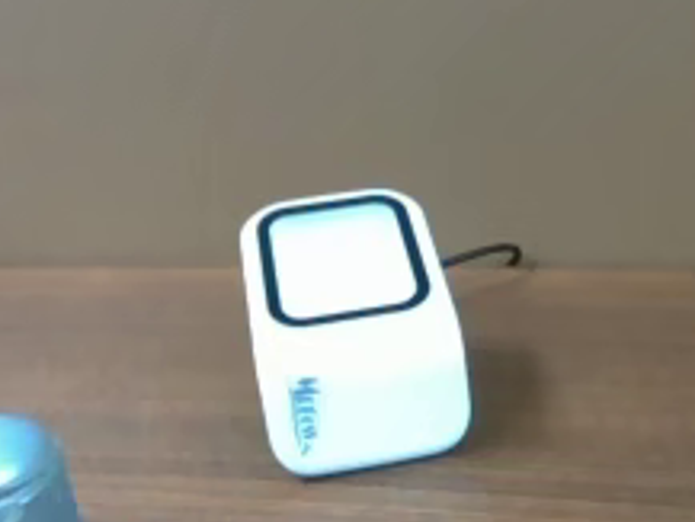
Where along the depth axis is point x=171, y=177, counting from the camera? 688mm
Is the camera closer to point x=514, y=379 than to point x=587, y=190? yes
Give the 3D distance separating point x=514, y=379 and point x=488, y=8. 211mm
